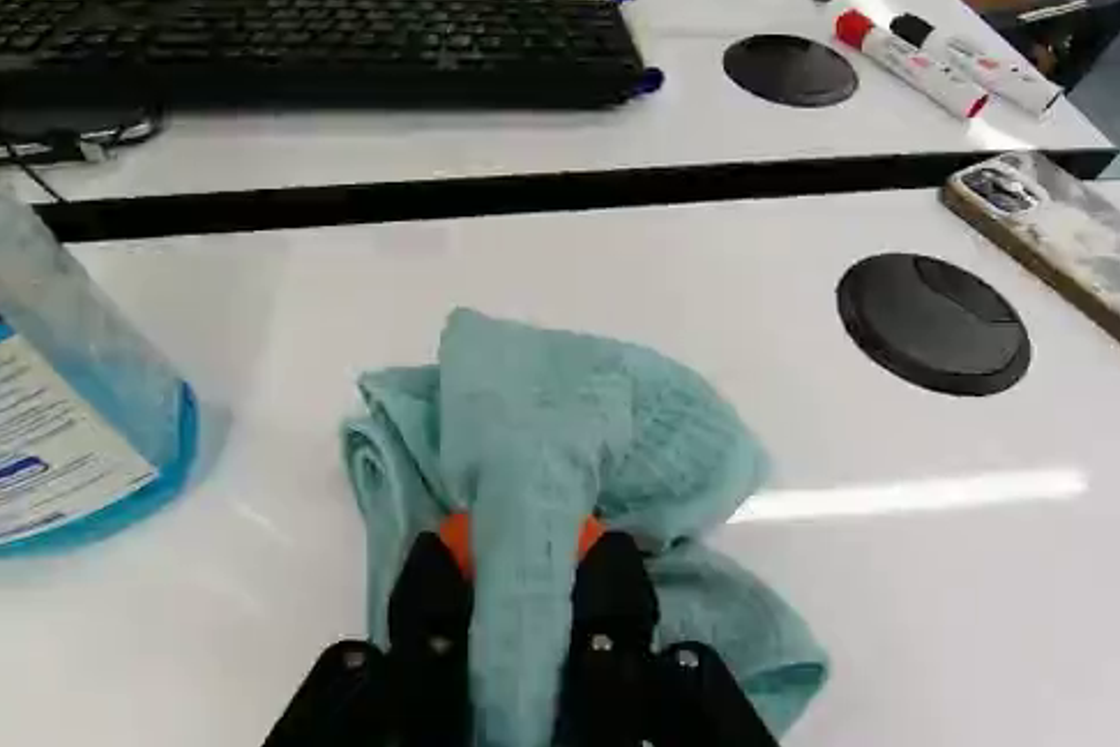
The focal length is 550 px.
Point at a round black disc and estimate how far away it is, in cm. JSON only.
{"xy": [796, 70], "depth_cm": 37.1}
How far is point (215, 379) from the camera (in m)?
0.243
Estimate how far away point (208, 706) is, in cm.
17.6
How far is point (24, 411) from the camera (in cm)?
14.9
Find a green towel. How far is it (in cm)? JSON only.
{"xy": [533, 427], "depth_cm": 14.3}
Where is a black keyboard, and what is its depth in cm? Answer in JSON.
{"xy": [72, 47], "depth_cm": 31.5}
